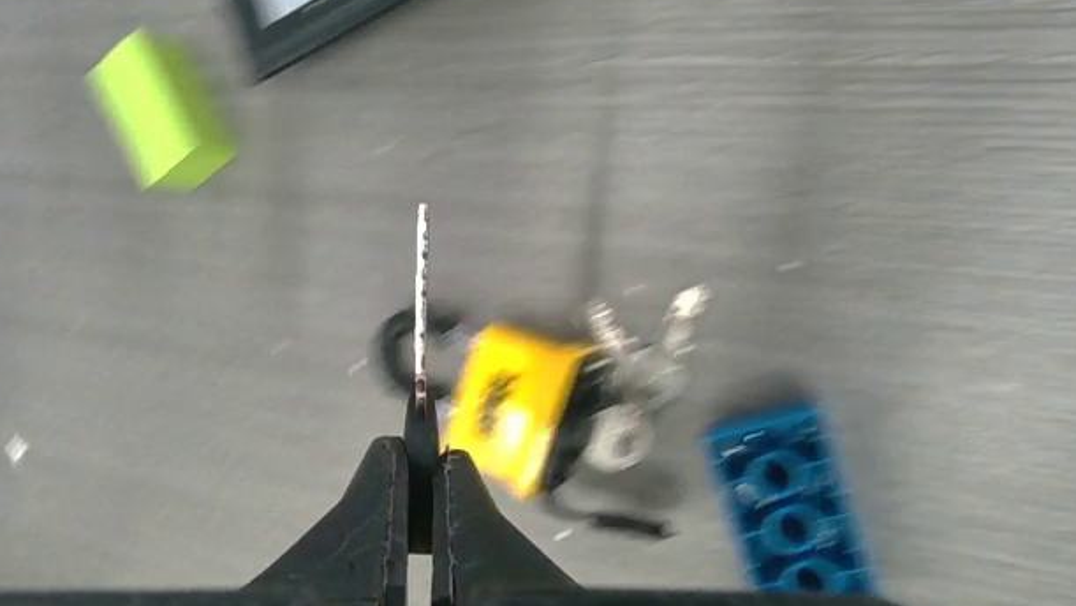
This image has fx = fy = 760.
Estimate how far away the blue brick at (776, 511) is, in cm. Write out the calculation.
True size ≈ 3.1 cm
Edges: (732, 526), (844, 490)
Apparent size = √((844 - 732)² + (526 - 490)²) = 118 px
Depth = focal length × true size / apparent size = 760 × 3.1 / 118 = 20.0 cm
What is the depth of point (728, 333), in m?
0.230
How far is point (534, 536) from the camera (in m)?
0.266
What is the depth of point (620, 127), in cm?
23.3
